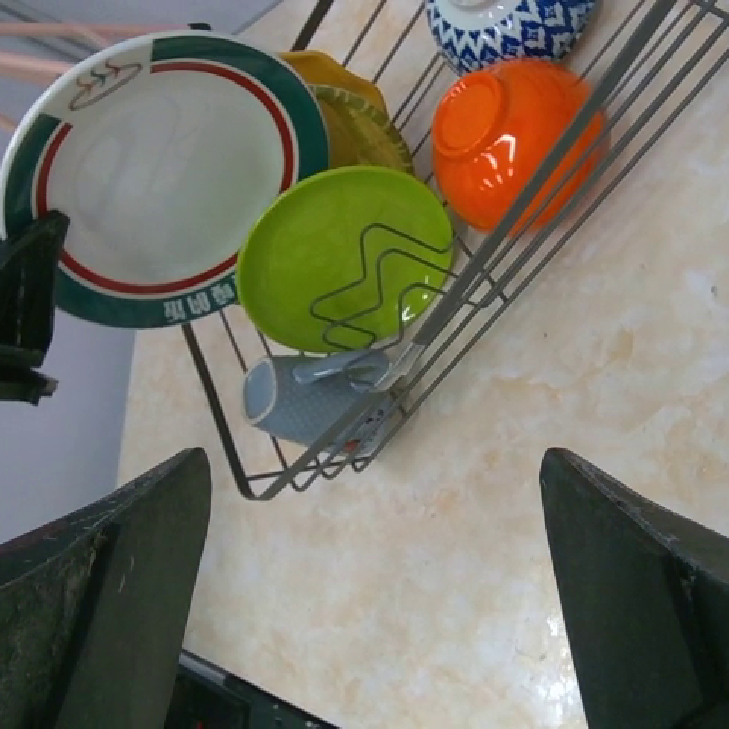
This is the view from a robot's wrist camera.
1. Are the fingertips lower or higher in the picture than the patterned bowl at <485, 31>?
lower
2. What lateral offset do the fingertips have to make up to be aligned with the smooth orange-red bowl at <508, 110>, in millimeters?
right by 69 mm
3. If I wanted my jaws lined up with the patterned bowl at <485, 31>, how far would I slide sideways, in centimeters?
right by 6.1 cm
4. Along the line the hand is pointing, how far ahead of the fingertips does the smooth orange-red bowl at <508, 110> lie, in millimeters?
267 mm
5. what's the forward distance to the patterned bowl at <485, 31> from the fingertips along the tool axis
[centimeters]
34.0 cm
